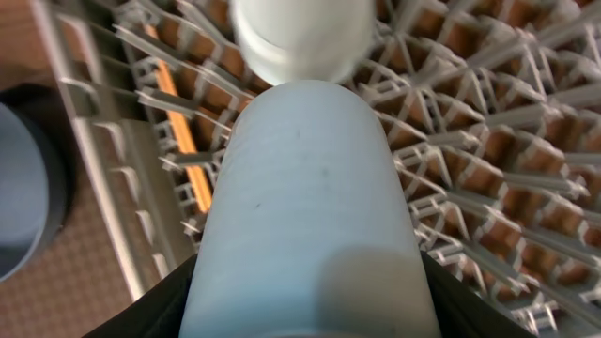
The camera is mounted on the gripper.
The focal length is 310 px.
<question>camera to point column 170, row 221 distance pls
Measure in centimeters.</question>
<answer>29 cm</answer>
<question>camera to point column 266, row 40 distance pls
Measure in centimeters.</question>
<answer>21 cm</answer>
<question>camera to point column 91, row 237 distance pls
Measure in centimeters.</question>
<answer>34 cm</answer>
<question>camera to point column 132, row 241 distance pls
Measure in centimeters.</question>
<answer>24 cm</answer>
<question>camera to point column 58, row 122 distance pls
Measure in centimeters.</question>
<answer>34 cm</answer>
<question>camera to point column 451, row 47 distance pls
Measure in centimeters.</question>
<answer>27 cm</answer>
